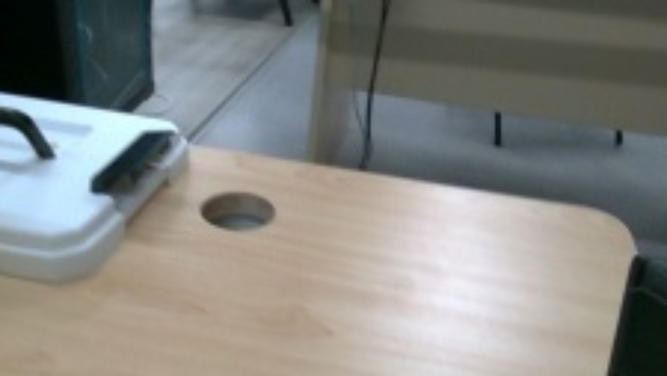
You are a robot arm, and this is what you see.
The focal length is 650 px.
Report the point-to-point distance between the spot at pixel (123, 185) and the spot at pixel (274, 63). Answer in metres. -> 2.36 m
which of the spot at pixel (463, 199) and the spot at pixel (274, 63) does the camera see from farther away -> The spot at pixel (274, 63)
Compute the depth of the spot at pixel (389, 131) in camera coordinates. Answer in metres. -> 2.20 m
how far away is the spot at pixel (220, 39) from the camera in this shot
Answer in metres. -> 2.94 m
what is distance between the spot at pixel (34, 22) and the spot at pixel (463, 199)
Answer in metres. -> 1.27 m
